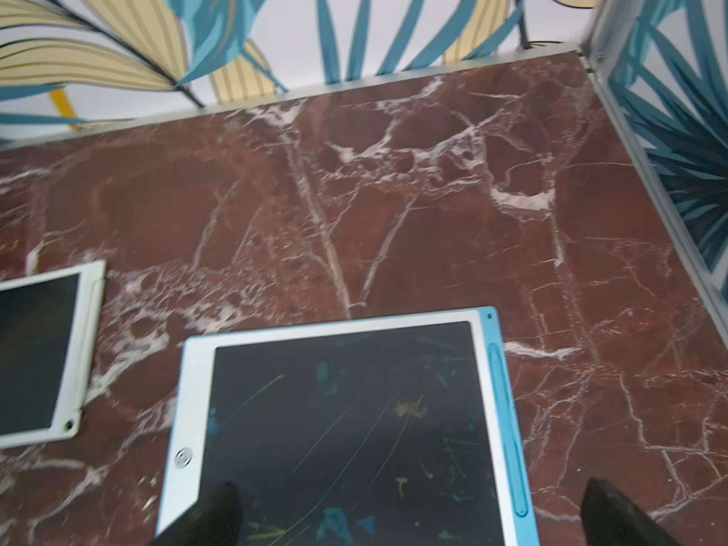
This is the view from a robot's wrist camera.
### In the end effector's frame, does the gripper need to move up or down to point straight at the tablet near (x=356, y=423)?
Move the gripper down.

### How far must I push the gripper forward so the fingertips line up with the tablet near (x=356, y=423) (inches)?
That'd be 6.1 inches.

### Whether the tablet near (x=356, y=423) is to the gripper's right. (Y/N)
N.

